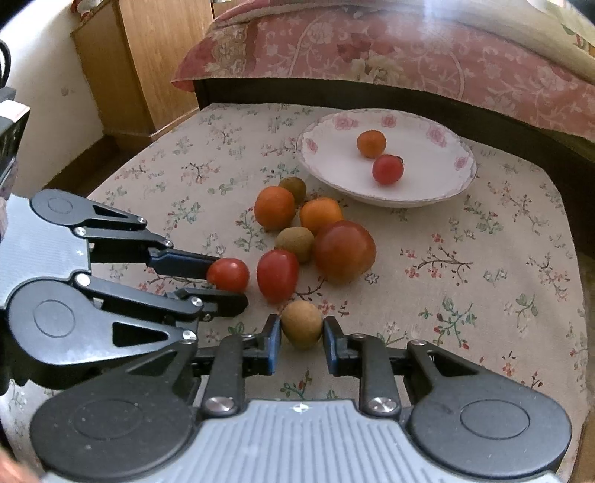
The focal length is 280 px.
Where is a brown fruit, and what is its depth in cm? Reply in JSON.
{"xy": [344, 245], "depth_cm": 17.7}
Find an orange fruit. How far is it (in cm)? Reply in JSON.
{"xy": [321, 212], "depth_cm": 20.8}
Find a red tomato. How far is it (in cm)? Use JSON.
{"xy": [277, 269], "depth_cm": 18.0}
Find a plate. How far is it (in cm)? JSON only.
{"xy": [441, 167], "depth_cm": 25.4}
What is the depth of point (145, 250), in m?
0.159
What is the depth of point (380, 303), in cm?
18.4
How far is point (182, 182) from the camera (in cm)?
29.8
